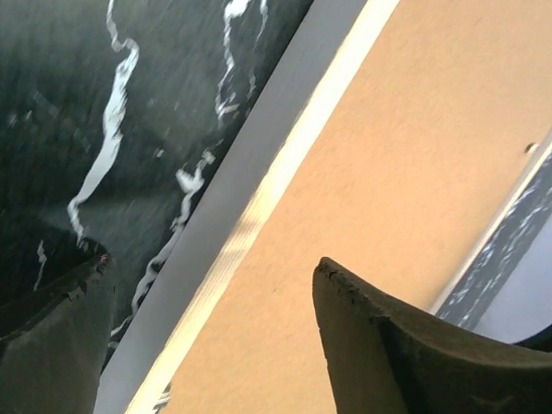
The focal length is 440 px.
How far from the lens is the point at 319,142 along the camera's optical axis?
182mm

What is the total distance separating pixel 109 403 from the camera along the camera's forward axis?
6.42 inches

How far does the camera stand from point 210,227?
0.517 ft

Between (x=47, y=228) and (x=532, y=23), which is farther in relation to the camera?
(x=532, y=23)

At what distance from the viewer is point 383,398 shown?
8.9 centimetres

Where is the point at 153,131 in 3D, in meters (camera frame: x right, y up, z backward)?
(-0.038, 0.023, -0.132)

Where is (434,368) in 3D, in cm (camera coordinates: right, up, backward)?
(2.4, -2.5, -6.9)

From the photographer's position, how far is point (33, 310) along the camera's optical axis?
0.282 feet

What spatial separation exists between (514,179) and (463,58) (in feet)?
0.733

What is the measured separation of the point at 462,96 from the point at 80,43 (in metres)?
0.216

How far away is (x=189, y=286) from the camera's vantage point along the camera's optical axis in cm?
15.7

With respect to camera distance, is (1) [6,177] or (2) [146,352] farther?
(2) [146,352]

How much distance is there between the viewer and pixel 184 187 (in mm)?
153

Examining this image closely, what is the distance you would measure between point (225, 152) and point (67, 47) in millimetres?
68

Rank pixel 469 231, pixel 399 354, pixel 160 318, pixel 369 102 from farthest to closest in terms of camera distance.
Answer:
pixel 469 231 → pixel 369 102 → pixel 160 318 → pixel 399 354

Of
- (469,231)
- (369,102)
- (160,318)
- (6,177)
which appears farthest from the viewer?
(469,231)

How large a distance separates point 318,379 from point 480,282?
1.230 feet

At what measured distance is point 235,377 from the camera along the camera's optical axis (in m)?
0.231

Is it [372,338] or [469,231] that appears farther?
[469,231]

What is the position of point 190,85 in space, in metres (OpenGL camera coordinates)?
(-0.027, 0.038, -0.133)

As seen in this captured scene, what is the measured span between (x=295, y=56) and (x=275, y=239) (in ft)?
0.257

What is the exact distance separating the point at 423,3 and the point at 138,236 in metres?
0.148

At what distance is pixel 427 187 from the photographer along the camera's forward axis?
284 mm
